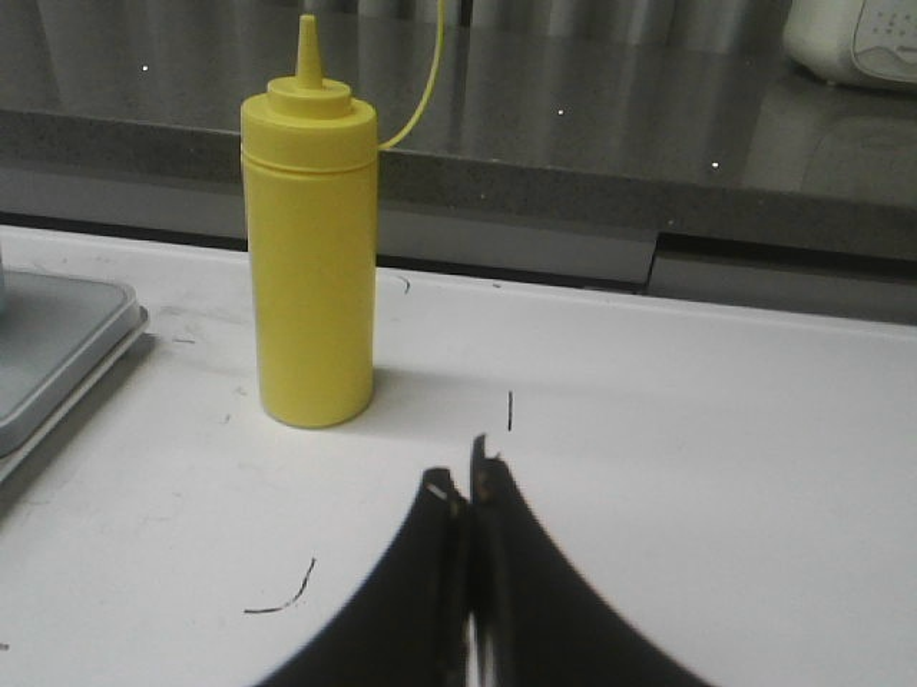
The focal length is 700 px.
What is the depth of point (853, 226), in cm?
49.6
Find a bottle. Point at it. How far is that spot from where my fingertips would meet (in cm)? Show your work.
Where the fingertips would meet: at (472, 520), depth ≈ 11.7 cm
Bottle: at (310, 136), depth ≈ 31.2 cm
Ahead = object depth − fingertip depth = 31.2 − 11.7 = 19.5 cm
Right of the fingertips ≈ -6.6 cm
Down from the fingertips ≈ -11.6 cm
Straight-line distance = √(ahead² + right² + down²) = √(19.5² + (-6.6)² + (-11.6)²) = 23.6 cm
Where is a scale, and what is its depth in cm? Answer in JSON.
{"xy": [68, 328], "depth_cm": 38.2}
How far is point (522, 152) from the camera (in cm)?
52.7
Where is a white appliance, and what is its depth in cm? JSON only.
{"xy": [851, 42], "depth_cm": 80.3}
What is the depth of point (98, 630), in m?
0.272
